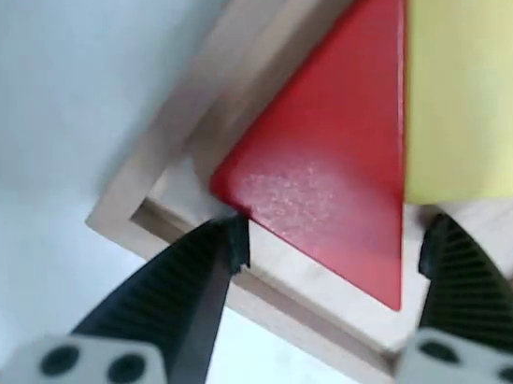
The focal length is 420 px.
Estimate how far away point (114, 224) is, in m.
0.14
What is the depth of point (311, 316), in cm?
16.1
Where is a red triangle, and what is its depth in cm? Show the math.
Location: (315, 171)
Opposite edges: (248, 130), (402, 132)
Size in the image = √((402 − 248)² + (132 − 130)²) = 154 px
Real size ≈ 4.3 cm
Depth = focal length × real size / size in the image = 420 × 4.3 / 154 = 11.7 cm
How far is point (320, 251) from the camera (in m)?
0.14
